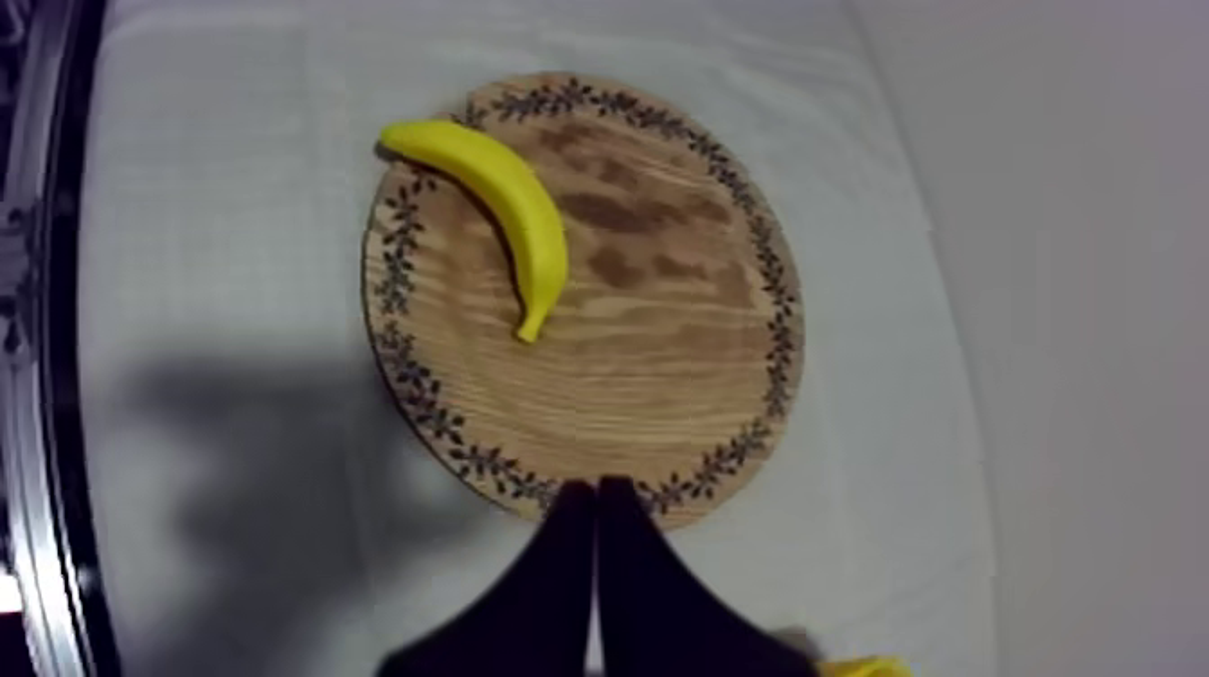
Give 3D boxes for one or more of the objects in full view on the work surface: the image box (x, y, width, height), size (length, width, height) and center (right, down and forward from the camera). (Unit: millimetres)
1. yellow object: [380, 121, 189, 221], [142, 52, 41], [-67, -72, 390] mm

